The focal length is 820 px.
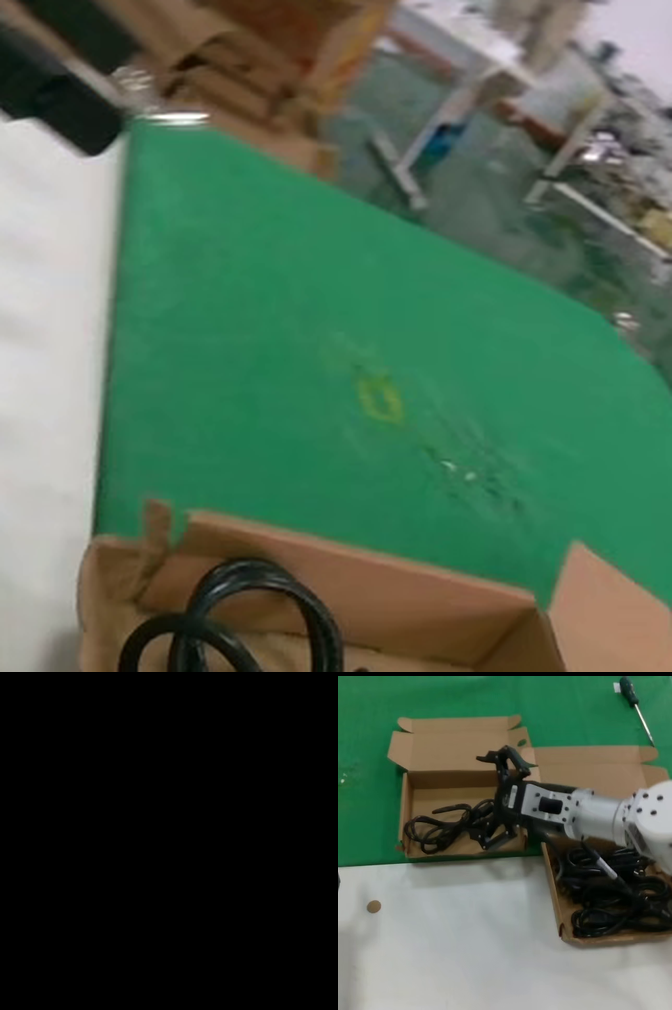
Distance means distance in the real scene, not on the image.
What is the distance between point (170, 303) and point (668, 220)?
446.3 centimetres

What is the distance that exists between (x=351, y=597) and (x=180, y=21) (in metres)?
1.383

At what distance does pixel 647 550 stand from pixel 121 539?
0.418 m

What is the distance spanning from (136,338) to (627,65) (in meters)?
4.858

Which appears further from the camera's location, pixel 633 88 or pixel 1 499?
pixel 633 88

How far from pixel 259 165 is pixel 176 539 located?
463 mm

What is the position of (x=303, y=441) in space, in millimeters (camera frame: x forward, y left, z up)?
(466, 17, -60)

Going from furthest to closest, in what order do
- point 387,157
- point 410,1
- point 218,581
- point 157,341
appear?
point 387,157 > point 410,1 > point 157,341 > point 218,581

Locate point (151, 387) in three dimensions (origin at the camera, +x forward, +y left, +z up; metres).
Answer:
(0.436, 0.093, -0.027)

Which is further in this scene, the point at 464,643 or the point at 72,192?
the point at 72,192

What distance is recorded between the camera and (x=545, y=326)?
0.793m

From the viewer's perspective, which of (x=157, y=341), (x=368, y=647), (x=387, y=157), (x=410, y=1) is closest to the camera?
(x=368, y=647)

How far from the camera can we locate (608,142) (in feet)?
14.934

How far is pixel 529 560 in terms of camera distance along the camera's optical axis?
0.487 meters

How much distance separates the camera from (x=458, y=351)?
0.655m

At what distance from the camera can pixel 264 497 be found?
16.38 inches

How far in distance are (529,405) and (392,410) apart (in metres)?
0.161

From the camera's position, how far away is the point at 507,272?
852 millimetres

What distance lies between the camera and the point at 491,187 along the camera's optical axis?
13.889 ft

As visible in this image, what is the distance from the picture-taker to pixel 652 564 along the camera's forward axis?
1.829 feet

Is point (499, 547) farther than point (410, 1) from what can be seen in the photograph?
No

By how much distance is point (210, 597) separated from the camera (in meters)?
0.288

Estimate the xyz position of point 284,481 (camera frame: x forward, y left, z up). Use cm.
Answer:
(43.3, 2.6, -7.6)
